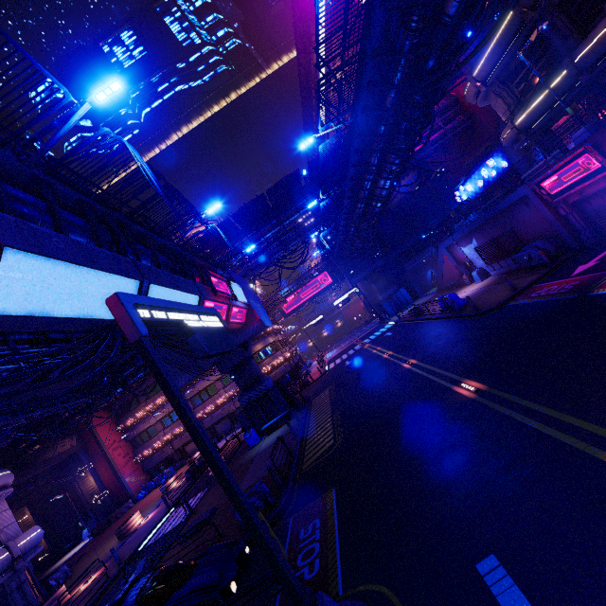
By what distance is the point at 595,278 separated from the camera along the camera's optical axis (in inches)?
490

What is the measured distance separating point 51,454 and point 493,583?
44.0 m

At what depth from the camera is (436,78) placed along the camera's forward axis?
1184cm

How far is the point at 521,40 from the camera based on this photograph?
1862 cm

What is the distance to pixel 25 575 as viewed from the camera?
761 inches

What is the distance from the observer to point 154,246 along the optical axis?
1473 centimetres

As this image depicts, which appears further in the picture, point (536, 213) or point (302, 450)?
point (536, 213)

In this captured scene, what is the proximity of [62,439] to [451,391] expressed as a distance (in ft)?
143

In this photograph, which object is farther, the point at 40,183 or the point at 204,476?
the point at 204,476

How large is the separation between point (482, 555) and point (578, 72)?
23576 mm

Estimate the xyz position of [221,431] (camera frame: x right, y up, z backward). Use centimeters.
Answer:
(-1109, -1737, -4103)

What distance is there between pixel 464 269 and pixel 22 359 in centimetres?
3039

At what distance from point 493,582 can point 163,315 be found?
300 inches

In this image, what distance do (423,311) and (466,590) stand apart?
26972 millimetres

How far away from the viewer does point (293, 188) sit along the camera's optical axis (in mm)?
33688

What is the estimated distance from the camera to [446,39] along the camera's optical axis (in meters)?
11.2

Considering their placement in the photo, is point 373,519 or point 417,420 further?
point 417,420

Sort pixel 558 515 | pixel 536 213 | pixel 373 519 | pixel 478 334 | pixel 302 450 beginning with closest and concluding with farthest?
pixel 558 515 < pixel 373 519 < pixel 478 334 < pixel 302 450 < pixel 536 213

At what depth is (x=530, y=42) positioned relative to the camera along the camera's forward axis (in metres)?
14.6

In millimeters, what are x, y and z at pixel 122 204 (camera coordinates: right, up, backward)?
(-6744, 3699, -11328)

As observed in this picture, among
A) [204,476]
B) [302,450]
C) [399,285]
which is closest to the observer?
[302,450]

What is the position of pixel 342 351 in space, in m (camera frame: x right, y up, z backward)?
(6.08, -7.54, -46.84)

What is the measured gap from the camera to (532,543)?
484 cm
